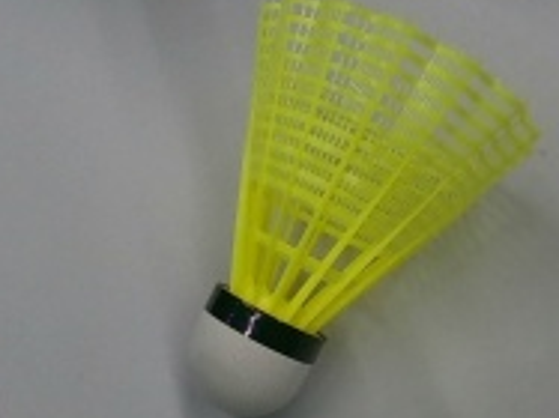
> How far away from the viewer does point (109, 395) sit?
About 151 mm
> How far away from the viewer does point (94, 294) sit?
About 164 mm
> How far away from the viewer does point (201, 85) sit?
About 190 mm
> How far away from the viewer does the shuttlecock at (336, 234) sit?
About 125 mm
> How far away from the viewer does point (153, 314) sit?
About 160 mm
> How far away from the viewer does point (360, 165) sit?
About 122 mm
